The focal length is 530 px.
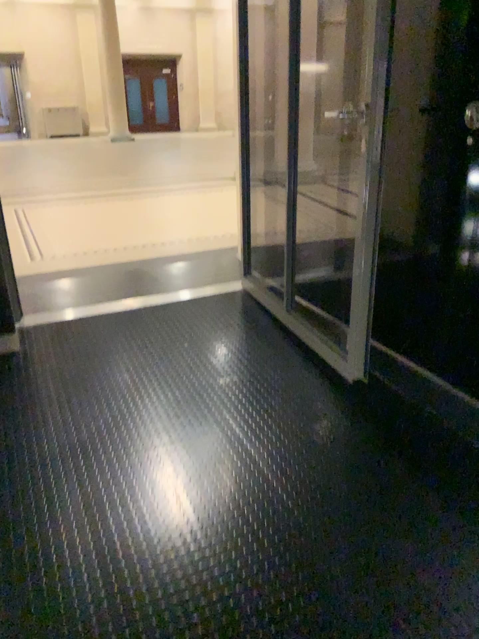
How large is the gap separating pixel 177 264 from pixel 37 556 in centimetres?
249

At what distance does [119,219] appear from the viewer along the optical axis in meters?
4.67

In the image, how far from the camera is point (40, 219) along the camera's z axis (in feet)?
14.8

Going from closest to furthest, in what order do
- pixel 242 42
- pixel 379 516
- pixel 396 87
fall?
pixel 379 516 → pixel 396 87 → pixel 242 42

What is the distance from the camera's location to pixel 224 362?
8.31ft

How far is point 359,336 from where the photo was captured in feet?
6.79

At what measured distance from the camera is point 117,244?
4273 mm

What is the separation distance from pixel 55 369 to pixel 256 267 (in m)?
1.32

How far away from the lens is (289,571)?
1.47 meters

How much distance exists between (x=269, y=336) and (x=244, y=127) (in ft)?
4.03

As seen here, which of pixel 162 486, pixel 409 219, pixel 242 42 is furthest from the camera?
pixel 242 42

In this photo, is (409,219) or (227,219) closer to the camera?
(409,219)

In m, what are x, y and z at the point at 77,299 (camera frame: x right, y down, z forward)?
(-1.00, -0.08, 3.28)

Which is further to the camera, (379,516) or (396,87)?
(396,87)

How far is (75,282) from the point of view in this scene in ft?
11.5

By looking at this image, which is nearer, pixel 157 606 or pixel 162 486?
pixel 157 606

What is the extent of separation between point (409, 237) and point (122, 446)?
4.46 feet

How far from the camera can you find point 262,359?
255 cm

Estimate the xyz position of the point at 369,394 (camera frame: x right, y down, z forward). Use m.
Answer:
(0.56, 0.35, 2.25)

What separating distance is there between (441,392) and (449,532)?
630 millimetres

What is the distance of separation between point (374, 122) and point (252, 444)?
123 cm

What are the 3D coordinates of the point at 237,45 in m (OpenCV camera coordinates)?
(-0.01, -1.51, 2.99)

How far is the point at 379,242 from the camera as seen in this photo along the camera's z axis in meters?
2.18
